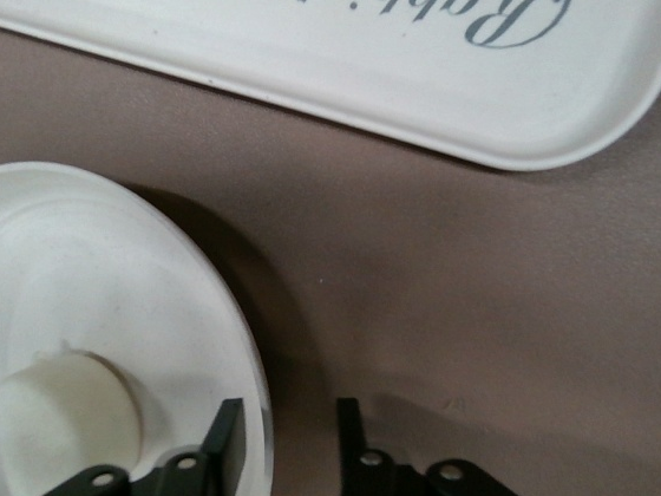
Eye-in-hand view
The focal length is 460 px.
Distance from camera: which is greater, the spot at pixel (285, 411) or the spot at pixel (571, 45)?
The spot at pixel (285, 411).
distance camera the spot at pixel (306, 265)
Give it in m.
Approx. 0.172 metres.
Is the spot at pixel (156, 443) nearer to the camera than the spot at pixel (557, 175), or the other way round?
The spot at pixel (557, 175).
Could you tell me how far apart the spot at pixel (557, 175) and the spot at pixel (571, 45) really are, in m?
Approx. 0.038 metres.
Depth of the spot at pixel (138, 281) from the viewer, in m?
Approx. 0.184 metres.
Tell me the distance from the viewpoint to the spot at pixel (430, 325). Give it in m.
Approx. 0.161 metres.
